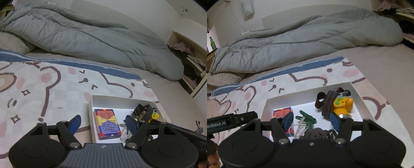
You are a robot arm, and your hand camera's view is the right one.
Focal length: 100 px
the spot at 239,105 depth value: 13.9 inches
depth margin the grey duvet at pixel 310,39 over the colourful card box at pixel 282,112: 10.8 inches
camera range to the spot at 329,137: 6.7 inches
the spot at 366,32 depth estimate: 21.3 inches
